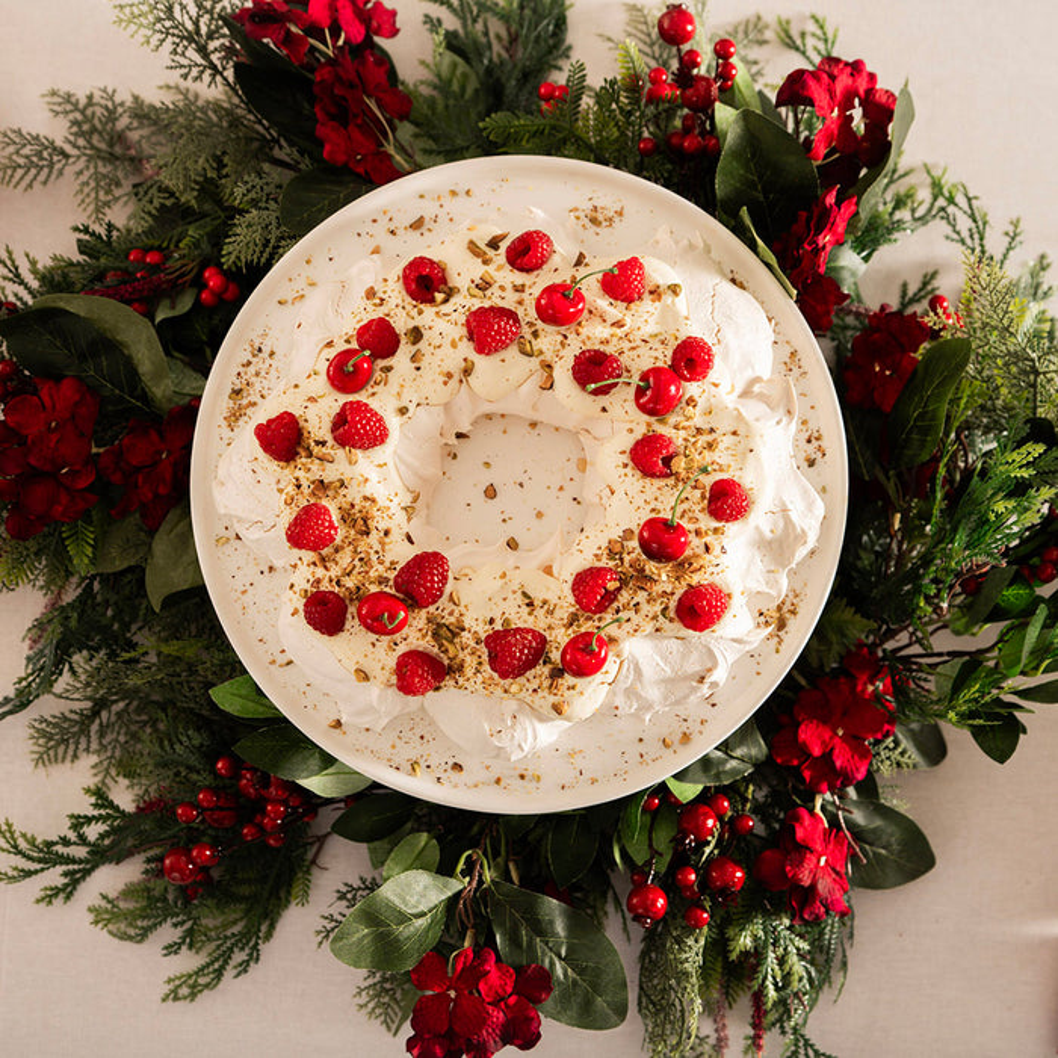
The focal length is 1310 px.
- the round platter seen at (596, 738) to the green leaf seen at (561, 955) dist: 4.8 in
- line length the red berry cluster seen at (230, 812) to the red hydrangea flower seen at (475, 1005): 7.1 in
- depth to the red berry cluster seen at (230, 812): 28.9 in
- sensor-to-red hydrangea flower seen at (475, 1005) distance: 25.7 in
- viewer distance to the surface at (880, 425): 28.1 in
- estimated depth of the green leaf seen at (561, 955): 27.4 in
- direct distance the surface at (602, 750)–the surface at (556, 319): 8.7 in
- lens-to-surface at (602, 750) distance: 26.7 in
